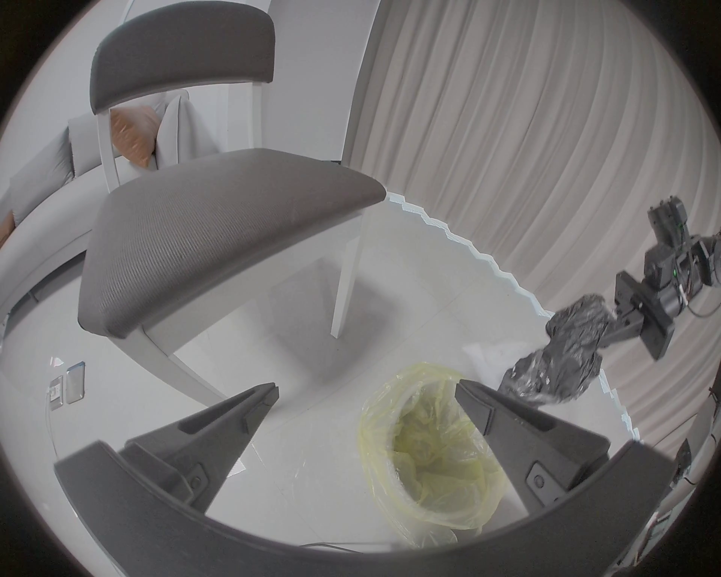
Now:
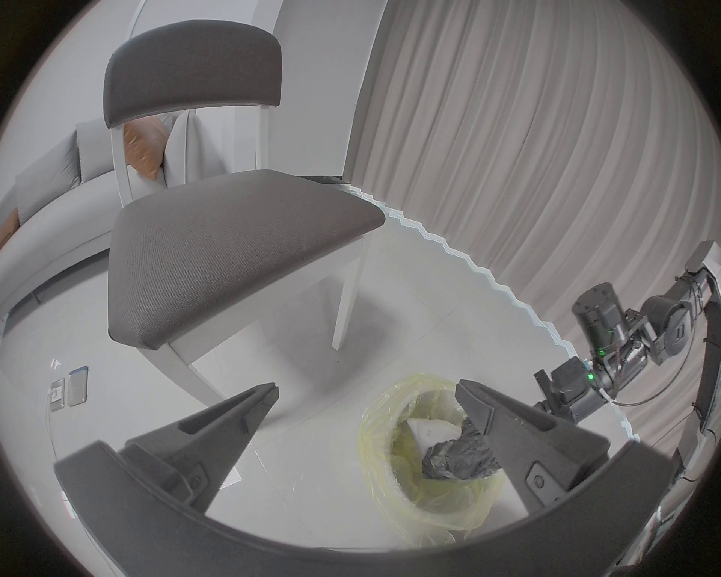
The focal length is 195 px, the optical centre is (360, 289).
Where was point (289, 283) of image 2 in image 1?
[278, 262]
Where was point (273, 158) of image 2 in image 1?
[270, 144]
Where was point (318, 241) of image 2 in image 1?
[309, 212]
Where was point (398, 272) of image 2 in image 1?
[399, 258]
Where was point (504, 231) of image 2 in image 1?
[507, 217]
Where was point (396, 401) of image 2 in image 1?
[399, 393]
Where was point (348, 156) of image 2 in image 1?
[347, 140]
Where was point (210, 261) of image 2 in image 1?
[183, 235]
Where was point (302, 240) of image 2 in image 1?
[291, 211]
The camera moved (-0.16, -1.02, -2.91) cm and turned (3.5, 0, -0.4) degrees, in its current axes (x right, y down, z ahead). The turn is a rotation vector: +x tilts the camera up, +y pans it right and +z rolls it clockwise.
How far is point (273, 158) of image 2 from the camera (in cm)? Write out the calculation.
Match in image 1: (270, 144)
Lens distortion: too large to triangulate
Estimated depth ~ 138.9 cm
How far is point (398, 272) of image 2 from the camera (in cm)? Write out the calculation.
Match in image 1: (399, 258)
Lens distortion: small
With the camera's turn undone = (399, 258) rotated by (-3.5, 0, 0.4) degrees = (399, 270)
Disparity in y = 270 - 272 = -2 px, too small to triangulate
Estimated depth ~ 98.5 cm
